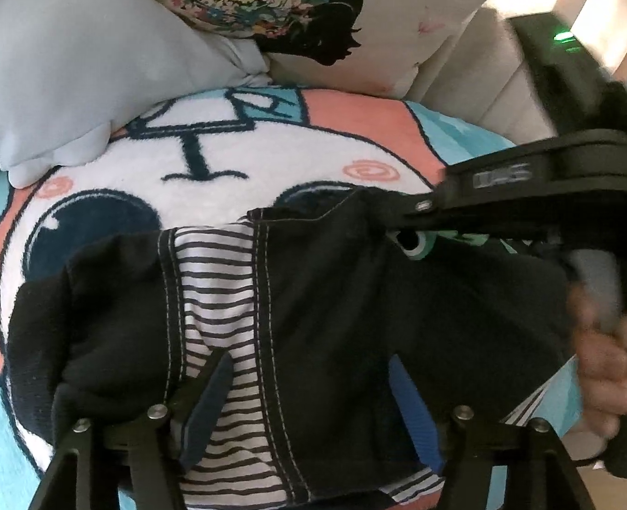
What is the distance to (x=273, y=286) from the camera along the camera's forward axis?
0.123 metres

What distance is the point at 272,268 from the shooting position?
0.127 metres

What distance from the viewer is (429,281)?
0.144m

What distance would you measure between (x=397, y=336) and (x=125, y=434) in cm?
11.7

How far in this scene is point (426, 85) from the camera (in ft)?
1.036

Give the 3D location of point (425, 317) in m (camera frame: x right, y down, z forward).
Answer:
(0.057, 0.031, 0.133)

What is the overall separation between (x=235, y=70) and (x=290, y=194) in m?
0.153

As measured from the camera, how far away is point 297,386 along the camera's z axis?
101 mm

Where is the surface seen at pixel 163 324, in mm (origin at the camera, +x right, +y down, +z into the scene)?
(-63, 28, 104)

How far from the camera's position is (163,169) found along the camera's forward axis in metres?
0.166

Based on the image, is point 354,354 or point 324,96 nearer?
point 354,354

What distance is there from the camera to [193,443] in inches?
2.40

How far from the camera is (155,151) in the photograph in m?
0.173

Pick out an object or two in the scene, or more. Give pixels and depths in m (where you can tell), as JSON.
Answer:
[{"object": "cartoon-face blanket", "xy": [221, 154], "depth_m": 0.183}, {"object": "pale blue pillow", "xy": [61, 71]}, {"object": "floral cushion", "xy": [278, 11]}]

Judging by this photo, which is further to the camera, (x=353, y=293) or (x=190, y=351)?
(x=353, y=293)

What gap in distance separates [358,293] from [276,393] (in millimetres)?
58

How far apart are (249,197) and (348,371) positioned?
0.116m

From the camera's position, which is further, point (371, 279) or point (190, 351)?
point (371, 279)
